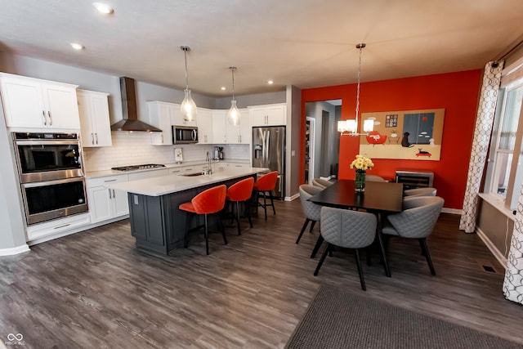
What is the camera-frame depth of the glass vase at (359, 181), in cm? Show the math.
Edge pixels: (360, 169), (360, 192)
Physical size across the view ≈ 31.6 cm
Size in the image = 192 − 169 = 23 px
Focal length ≈ 240 px
Distance from the camera = focal length × physical size / size in the image = 240 × 31.6 / 23 = 329.7 cm
